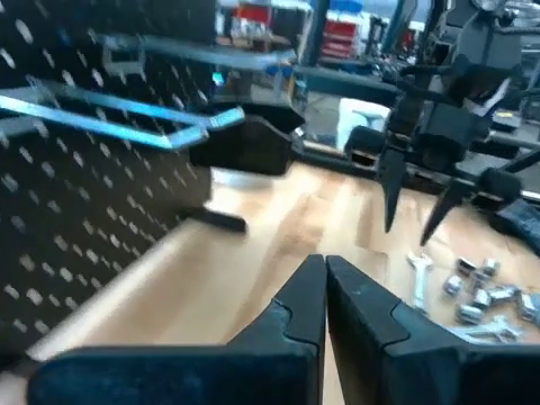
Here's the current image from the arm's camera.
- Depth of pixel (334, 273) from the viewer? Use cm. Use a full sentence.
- The camera sees pixel (334, 273) at a depth of 8.9 cm.
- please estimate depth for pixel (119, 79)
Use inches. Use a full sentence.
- The range from the camera to pixel (119, 79) is 10.8 in.
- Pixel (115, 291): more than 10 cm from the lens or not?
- Yes.
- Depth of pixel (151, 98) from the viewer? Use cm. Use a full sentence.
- From the lens, pixel (151, 98) is about 31.3 cm away.
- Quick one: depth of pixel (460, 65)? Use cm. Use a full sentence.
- The depth of pixel (460, 65) is 34.0 cm.
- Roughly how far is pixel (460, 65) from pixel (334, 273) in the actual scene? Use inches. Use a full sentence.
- The vector from pixel (460, 65) to pixel (334, 273) has a length of 13.3 in.
